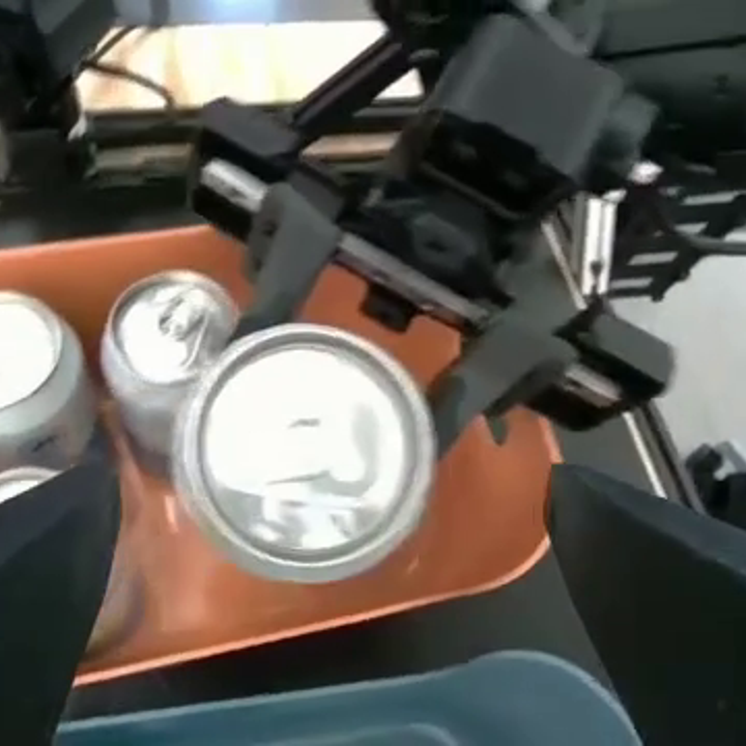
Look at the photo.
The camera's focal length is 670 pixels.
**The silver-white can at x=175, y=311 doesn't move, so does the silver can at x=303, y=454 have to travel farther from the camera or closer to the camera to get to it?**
farther

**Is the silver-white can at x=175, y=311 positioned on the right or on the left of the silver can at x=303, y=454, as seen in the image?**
left

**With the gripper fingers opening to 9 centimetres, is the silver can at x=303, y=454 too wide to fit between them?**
no

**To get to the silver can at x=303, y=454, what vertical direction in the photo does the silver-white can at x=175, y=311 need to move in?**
down

